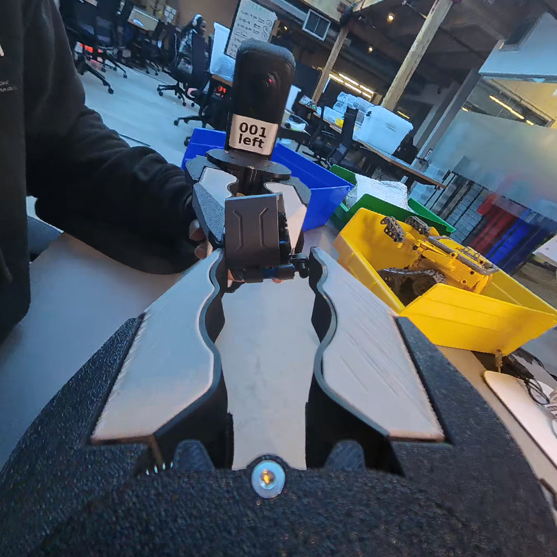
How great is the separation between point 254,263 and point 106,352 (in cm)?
7.3

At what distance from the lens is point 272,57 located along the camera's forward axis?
0.223 m

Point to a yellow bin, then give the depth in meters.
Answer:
[459,315], 0.407 meters

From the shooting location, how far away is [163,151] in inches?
108.37

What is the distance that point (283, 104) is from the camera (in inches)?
9.79

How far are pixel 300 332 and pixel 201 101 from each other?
12.121ft

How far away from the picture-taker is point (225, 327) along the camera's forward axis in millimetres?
303

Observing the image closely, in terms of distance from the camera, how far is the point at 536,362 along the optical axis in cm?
55.7

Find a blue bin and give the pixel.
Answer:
(322,186)

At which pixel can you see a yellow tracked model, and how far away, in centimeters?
(436, 256), 44.9 centimeters

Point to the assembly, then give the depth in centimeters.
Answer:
(250, 233), 13.7 centimeters

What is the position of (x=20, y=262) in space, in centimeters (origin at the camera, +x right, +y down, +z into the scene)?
(-18.4, -1.2, 21.2)

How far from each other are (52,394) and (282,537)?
0.208 m

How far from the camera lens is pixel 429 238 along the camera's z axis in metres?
0.468

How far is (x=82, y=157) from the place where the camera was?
0.308m

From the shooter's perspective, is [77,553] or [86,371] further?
[86,371]

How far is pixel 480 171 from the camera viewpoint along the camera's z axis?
4.947m

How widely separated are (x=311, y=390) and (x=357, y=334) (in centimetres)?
19.3

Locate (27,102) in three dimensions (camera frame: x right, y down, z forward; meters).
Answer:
(-0.218, -0.151, 0.260)
